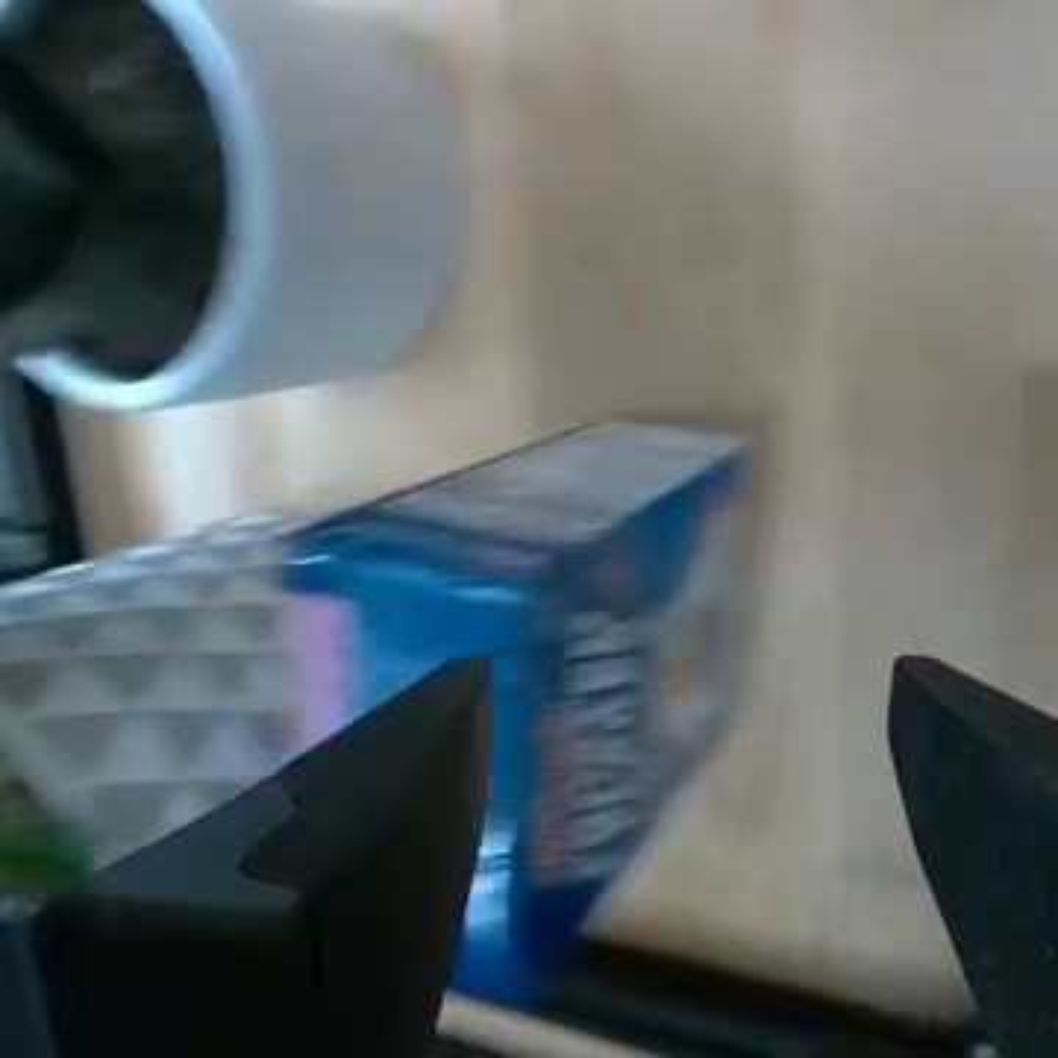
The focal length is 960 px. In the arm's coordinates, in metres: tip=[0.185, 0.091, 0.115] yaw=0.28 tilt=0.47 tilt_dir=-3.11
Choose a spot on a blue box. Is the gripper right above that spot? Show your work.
Blue box: at (556, 562)
Going straight down, the gripper lands at: (899, 508)
Error right in the image ≈ -0.030 m
Error up in the image ≈ 0.010 m (as if seen from straight overhead; perspective puts the point's pixel below the landing spot)
Image right, in the arm's axes = (cos(yaw), sin(yaw)) = (cos(0.28), sin(0.28)) = (0.961, 0.276)
Image up, in the arm's axes = (-sin(yaw), cos(yaw)) = (-0.276, 0.961)
Move = error right × image right + error up × image up = -0.030 × (0.961, 0.276) + 0.010 × (-0.276, 0.961) = (-0.032, 0.001) m
Goal = tip + move = (0.185, 0.091) + (-0.032, 0.001) = (0.153, 0.092) m
Length of the move = √((-0.032)² + 0.001²) = 0.032 m
Lined up (within 0.02 m)? 0.032 ≥ 0.02, so no
